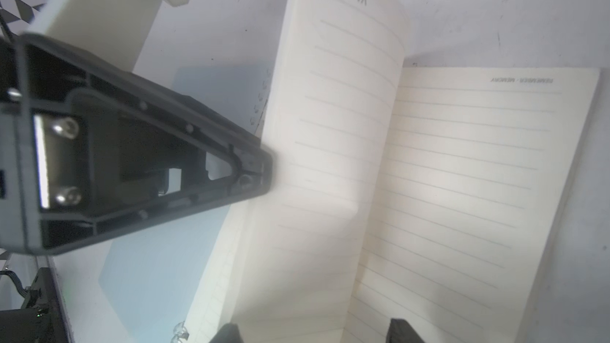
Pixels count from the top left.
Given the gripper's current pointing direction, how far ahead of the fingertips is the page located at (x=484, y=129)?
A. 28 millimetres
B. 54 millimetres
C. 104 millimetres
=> B.
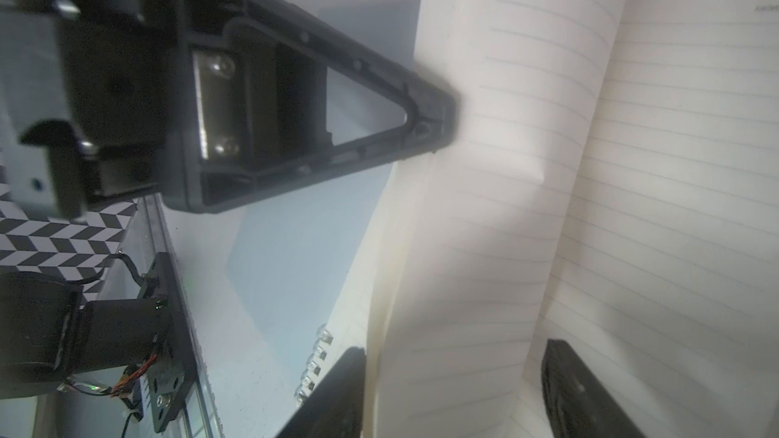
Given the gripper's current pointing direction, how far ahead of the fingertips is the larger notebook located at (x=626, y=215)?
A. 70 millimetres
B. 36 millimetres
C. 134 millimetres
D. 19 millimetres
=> B.
